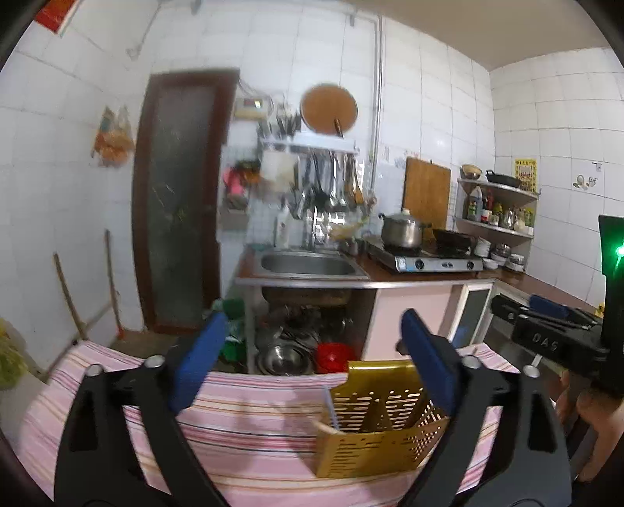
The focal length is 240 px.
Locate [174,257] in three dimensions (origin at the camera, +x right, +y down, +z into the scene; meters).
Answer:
(-0.917, 0.061, 1.425)

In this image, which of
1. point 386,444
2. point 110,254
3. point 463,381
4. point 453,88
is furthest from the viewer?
point 453,88

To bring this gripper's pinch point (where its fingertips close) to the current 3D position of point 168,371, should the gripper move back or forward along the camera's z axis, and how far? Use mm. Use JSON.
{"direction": "back", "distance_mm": 61}

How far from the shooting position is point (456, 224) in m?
1.742

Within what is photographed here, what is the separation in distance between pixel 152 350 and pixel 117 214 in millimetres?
981

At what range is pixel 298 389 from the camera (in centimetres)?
39.5

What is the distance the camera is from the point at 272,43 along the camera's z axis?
116.4 cm

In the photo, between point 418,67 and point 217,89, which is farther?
point 418,67

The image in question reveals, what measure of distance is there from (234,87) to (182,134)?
1.452ft

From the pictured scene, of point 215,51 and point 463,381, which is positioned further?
point 215,51

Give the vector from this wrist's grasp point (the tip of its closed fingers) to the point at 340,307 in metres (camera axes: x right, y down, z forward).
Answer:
(0.177, 0.329, 1.320)

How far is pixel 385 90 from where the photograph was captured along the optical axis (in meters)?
1.386

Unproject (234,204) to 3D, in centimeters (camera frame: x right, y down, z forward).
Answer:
(-42.9, -24.4, 126.9)

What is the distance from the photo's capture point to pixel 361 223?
60.52 inches

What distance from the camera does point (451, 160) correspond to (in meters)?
1.610

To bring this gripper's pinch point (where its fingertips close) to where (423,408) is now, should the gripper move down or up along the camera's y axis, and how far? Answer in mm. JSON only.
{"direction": "down", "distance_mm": 195}

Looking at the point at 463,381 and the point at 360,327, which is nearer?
the point at 463,381

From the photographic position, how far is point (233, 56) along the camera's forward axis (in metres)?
1.147

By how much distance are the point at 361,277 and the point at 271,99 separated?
116.0 centimetres

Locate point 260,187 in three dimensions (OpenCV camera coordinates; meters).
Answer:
(-0.307, -0.368, 1.393)

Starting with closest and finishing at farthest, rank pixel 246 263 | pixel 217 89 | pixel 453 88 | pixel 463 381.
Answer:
pixel 463 381, pixel 246 263, pixel 217 89, pixel 453 88

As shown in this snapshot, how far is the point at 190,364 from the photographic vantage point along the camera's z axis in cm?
7.9

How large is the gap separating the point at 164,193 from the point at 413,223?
4.933ft

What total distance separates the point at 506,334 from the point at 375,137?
1580 mm

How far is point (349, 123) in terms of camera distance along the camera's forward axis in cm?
139.0

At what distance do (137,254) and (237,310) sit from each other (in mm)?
827

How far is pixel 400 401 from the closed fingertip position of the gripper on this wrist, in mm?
259
